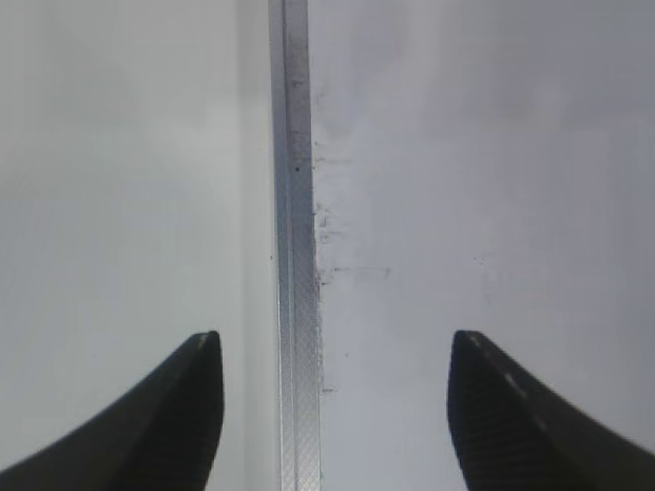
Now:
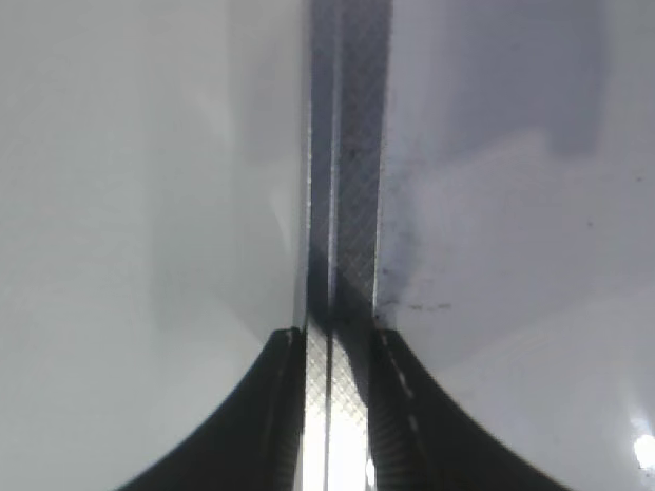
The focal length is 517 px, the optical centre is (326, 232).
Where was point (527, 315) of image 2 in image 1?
[389, 169]
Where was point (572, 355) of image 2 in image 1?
[416, 190]
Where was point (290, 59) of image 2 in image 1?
[270, 56]
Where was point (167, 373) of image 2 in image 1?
[213, 207]
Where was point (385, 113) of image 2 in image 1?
[311, 76]
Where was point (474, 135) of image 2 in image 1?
[351, 84]
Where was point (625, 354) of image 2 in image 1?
[444, 189]
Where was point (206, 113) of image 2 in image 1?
[234, 79]
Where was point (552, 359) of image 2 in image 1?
[406, 193]
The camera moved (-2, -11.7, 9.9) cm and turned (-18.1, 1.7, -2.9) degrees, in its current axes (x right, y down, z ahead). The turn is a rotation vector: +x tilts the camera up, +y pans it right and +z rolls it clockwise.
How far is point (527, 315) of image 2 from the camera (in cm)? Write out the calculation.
In image 1: (389, 169)
Lens distortion: small
With the camera's turn undone = (389, 169) rotated by (18.1, -1.7, 2.9) degrees = (386, -6)
Parallax in y = -6 - 315 = -321 px
Pixels from centre = -6 - 232 = -238 px
Depth = (focal length * move down - pixels from centre * move ahead) / parallax = (517 * (-11.7) - (-238) * 9.9) / (-321) = (-6048.9 - (-2356.2)) / (-321) = -3692.7 / (-321) = 11.5 cm
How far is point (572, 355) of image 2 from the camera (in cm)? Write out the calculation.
In image 1: (416, 190)
Lens distortion: small
With the camera's turn undone = (416, 190) rotated by (18.1, -1.7, 2.9) degrees = (413, 21)
Parallax in y = 21 - 355 = -334 px
Pixels from centre = 21 - 232 = -211 px
Depth = (focal length * move down - pixels from centre * move ahead) / parallax = (517 * (-11.7) - (-211) * 9.9) / (-334) = (-6048.9 - (-2088.9)) / (-334) = -3960 / (-334) = 11.9 cm
